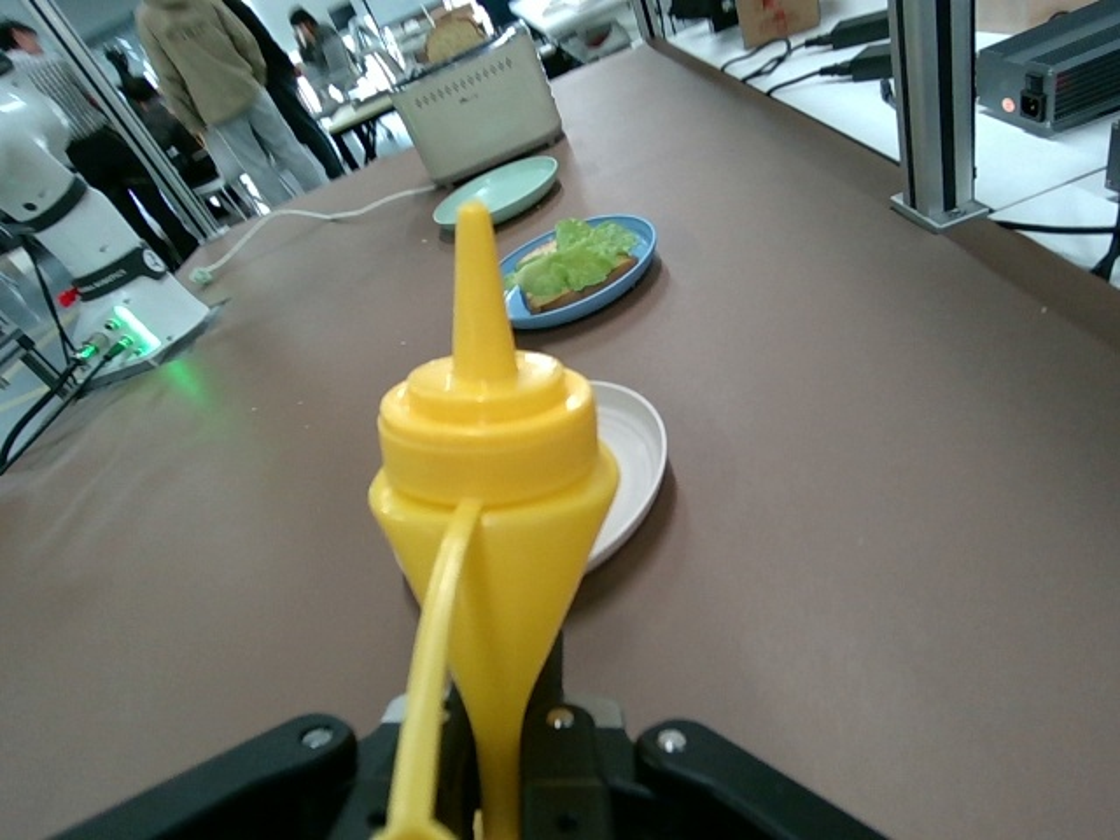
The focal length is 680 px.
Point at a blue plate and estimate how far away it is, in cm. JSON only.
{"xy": [616, 289], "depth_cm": 62.8}
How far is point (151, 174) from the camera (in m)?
1.571
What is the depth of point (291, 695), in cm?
42.0
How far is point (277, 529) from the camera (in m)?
0.568
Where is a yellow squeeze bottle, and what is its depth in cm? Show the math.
Position in the image: (499, 468)
Opposite edges: (372, 512), (593, 539)
Apparent span = √((593 - 372)² + (539 - 512)²) = 223 px
True span ≈ 3.8 cm
Distance from the camera = focal length × true span / apparent span = 680 × 3.8 / 223 = 11.6 cm
